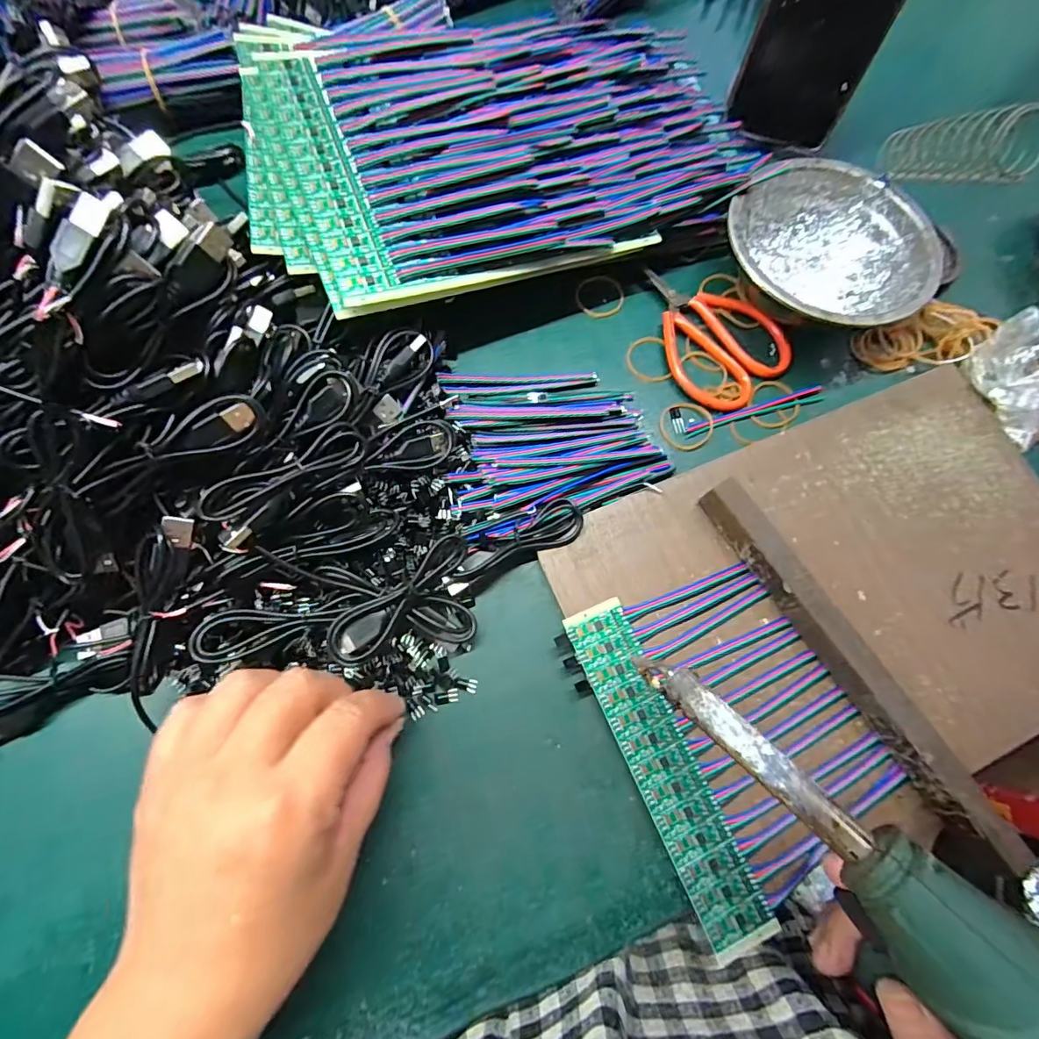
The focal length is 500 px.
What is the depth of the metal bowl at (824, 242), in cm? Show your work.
Edges: (730, 245), (945, 245)
True size ≈ 14.0 cm
Apparent size = 945 − 730 = 215 px
Depth = focal length × true size / apparent size = 500 × 14.0 / 215 = 32.6 cm
